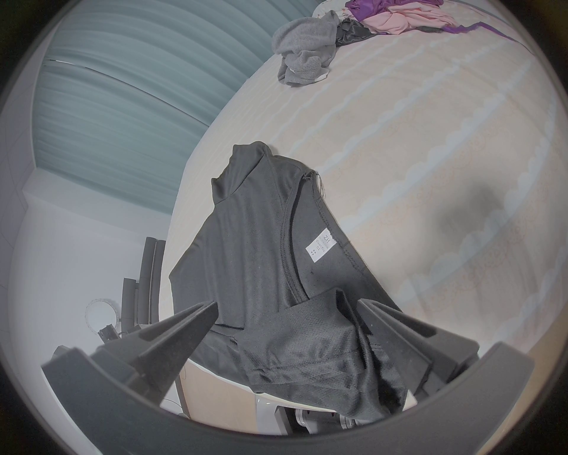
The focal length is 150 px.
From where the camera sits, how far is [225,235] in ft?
0.918

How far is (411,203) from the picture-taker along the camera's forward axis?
10.6 centimetres

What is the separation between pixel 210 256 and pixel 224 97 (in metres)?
1.511

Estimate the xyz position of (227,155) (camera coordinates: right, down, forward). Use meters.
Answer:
(-0.166, -0.215, 0.417)

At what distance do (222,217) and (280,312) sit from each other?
0.749 feet

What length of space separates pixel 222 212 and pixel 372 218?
0.284 meters

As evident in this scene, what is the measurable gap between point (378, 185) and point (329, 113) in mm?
149

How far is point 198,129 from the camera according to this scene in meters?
1.274

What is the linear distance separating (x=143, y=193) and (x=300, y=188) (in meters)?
2.652

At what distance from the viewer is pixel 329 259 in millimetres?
143

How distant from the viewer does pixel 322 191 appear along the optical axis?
169 mm

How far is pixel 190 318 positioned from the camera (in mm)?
63

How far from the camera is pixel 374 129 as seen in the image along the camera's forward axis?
0.466ft

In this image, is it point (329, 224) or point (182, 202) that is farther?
point (182, 202)

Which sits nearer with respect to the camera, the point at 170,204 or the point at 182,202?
the point at 182,202

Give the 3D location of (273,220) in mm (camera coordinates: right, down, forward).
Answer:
(-14, -10, 205)

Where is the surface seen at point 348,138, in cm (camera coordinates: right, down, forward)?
(7.9, -10.8, 16.2)

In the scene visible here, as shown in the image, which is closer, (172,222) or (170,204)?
(172,222)

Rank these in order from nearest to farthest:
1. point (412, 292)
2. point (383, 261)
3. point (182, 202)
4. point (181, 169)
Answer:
point (412, 292), point (383, 261), point (182, 202), point (181, 169)

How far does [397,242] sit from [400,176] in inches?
2.39

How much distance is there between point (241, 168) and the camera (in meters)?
0.305

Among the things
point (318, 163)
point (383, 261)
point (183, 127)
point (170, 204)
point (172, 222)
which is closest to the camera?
point (383, 261)

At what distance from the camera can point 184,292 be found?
1.257 ft
